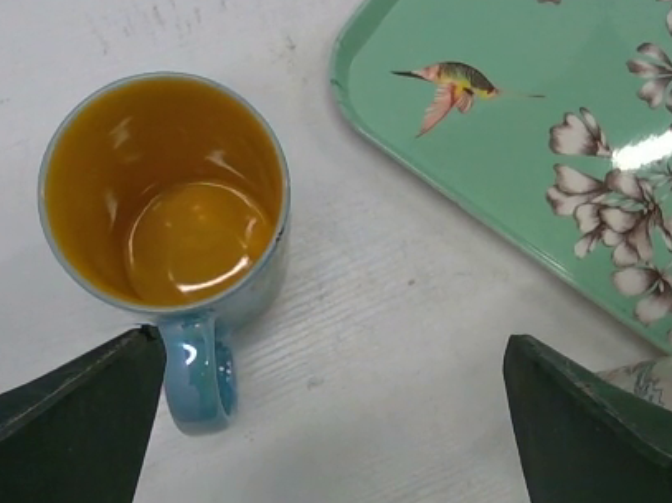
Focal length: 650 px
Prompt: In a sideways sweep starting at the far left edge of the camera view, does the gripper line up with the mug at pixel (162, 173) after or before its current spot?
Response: Before.

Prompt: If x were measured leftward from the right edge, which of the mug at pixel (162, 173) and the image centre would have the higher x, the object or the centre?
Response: The object.

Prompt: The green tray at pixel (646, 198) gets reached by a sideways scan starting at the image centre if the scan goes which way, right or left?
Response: Right.

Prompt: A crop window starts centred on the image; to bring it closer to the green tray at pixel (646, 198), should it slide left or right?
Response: Right.

